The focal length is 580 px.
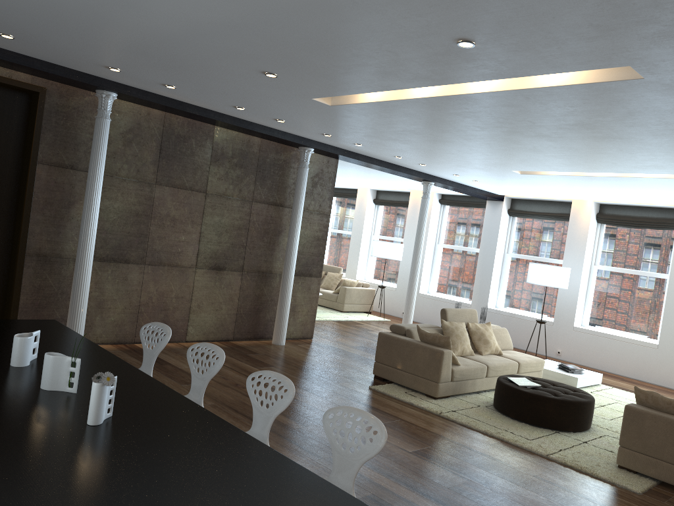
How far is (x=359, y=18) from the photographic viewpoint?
3484mm

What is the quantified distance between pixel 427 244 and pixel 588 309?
3.81 meters

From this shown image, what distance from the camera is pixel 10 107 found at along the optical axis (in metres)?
6.23

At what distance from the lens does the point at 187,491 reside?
2.06m

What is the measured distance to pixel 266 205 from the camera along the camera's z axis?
27.6ft

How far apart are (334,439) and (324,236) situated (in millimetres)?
6424

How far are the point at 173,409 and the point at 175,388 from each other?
295cm

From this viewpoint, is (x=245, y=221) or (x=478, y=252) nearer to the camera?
(x=245, y=221)

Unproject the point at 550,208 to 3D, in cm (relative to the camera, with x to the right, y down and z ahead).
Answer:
(424, -88, 1160)

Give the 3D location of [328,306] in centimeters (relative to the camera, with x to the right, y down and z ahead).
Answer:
(-19, 121, 1337)

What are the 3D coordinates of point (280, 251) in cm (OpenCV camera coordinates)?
(-85, -2, 869)

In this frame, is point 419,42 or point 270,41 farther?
point 270,41

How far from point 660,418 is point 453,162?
15.0 feet

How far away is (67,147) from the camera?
21.2 feet

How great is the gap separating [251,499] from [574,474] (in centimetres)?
380

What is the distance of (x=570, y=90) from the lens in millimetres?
4284

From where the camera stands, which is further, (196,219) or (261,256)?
(261,256)

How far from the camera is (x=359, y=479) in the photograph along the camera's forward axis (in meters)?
4.17

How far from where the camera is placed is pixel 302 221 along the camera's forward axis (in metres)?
8.92

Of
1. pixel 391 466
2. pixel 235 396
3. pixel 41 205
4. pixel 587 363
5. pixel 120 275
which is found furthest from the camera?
pixel 587 363

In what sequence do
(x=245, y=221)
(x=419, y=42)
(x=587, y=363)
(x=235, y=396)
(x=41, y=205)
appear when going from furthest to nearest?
1. (x=587, y=363)
2. (x=245, y=221)
3. (x=41, y=205)
4. (x=235, y=396)
5. (x=419, y=42)

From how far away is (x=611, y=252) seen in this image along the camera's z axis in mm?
10786

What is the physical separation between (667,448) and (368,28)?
13.7 feet
